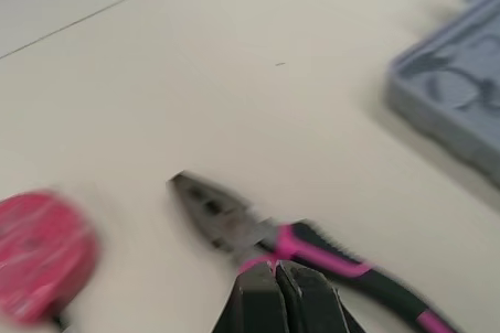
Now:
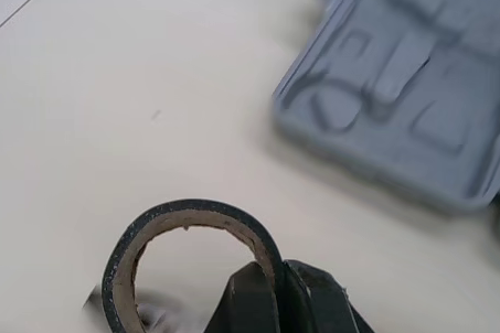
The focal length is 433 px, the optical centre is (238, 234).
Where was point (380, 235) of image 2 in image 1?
[464, 212]
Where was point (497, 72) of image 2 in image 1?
out of view
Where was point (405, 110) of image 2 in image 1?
out of view
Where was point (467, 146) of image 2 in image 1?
out of view
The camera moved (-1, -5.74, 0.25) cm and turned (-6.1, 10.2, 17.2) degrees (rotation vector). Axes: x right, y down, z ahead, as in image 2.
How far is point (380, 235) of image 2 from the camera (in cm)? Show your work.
In image 1: (464, 212)
Lens distortion: small
With the camera's turn undone = (464, 212) rotated by (6.1, -10.2, -17.2) degrees = (355, 117)
Shift in y = 117 - 235 = -118 px
Pixels from centre = 117 - 234 = -117 px
Depth = (focal length * move down - pixels from centre * move ahead) / shift = (433 * (-5.74) - (-117) * 0.25) / (-118) = (-2485.42 - (-29.25)) / (-118) = -2456.17 / (-118) = 20.8 cm
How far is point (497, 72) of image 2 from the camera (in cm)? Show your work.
In image 1: out of view, so can't triangulate
Depth: about 24.0 cm
